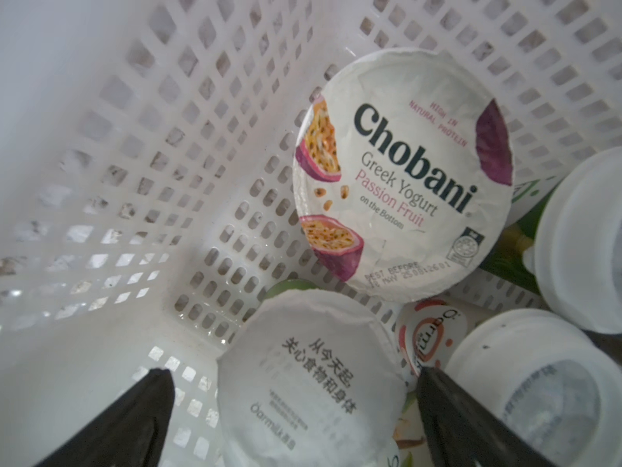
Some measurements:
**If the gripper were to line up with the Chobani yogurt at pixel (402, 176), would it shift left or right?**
right

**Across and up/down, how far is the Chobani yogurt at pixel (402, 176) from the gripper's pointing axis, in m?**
0.047 meters to the right, 0.057 meters up

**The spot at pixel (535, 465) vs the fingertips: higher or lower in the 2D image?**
lower

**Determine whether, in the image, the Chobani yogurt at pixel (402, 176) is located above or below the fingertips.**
above

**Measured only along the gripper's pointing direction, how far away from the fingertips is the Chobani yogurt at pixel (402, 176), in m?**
about 0.054 meters

